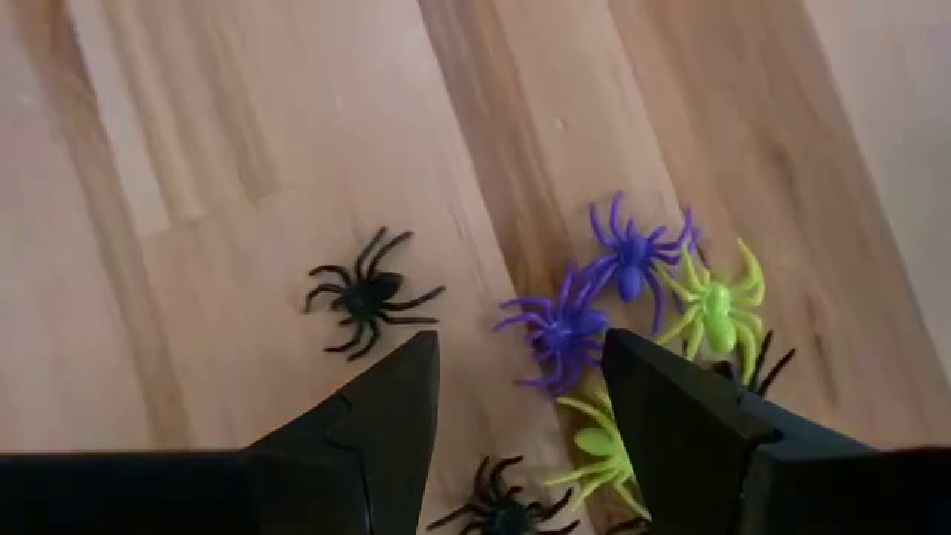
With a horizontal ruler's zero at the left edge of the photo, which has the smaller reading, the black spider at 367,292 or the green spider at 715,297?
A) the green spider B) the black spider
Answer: B
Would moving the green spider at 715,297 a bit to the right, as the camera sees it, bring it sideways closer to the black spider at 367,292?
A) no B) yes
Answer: A
